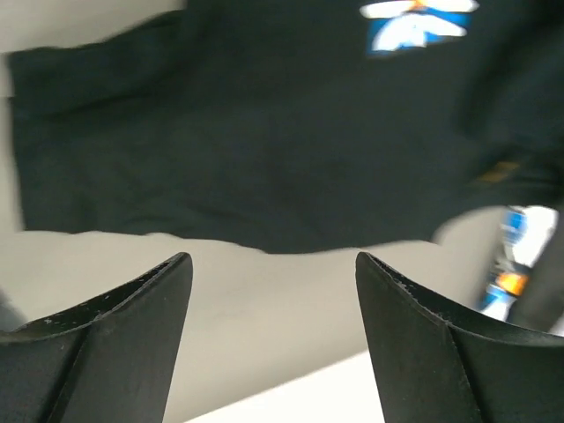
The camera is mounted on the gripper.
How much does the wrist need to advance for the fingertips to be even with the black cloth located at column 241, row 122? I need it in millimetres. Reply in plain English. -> The black cloth located at column 241, row 122: 132 mm.
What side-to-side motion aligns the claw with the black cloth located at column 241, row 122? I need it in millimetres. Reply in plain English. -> Close to 25 mm to the left.
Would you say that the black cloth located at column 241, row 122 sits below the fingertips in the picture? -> No.
